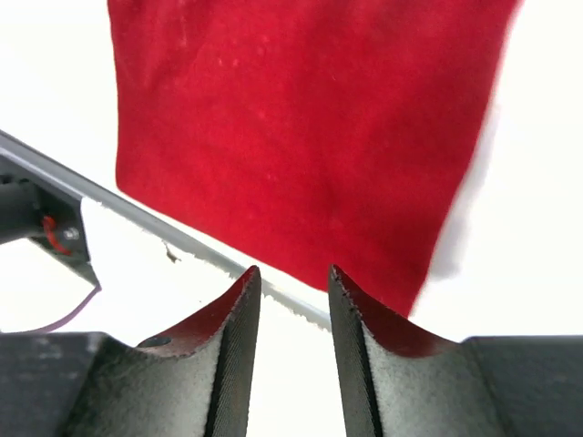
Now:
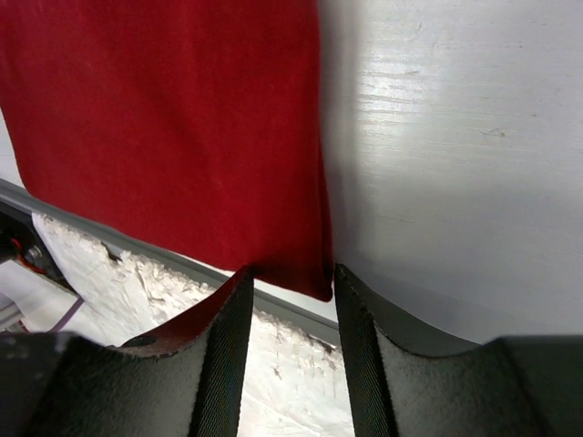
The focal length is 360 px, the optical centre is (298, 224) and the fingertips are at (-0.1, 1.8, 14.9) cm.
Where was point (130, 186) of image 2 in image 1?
[251, 208]
